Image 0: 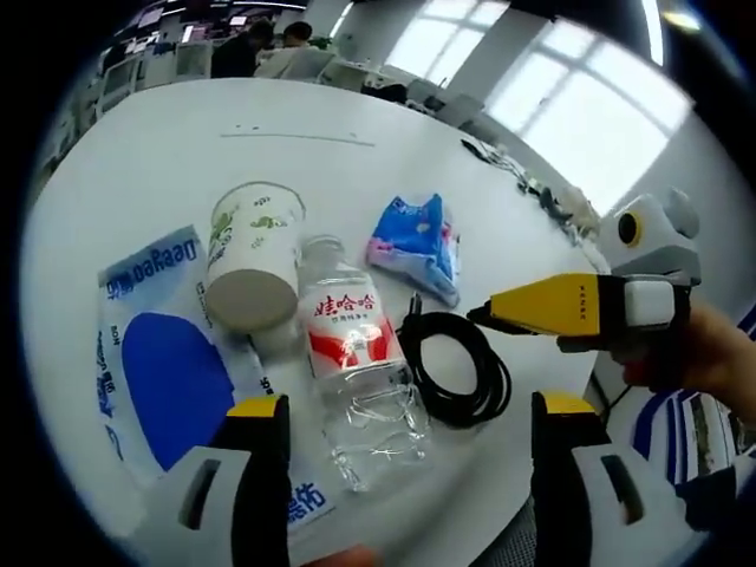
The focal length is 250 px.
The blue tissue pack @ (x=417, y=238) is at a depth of 26.9cm.
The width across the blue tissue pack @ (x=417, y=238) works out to 10.7cm.
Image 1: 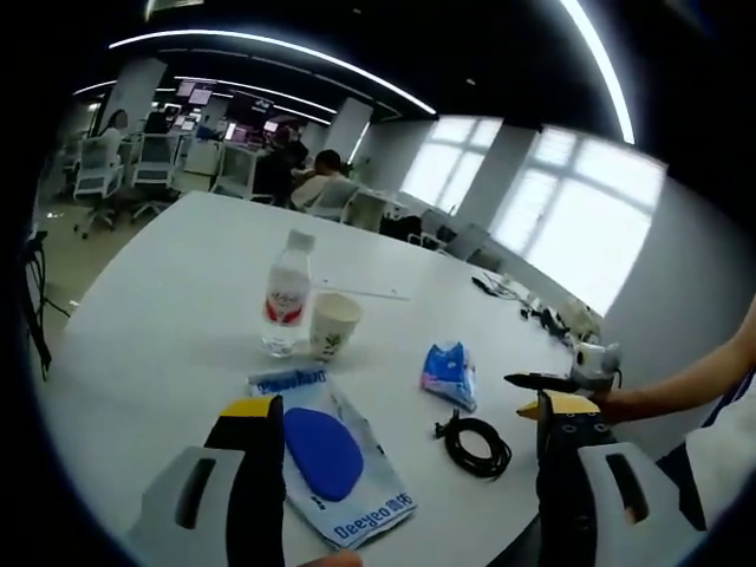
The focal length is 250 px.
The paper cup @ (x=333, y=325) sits 31.4cm from the camera.
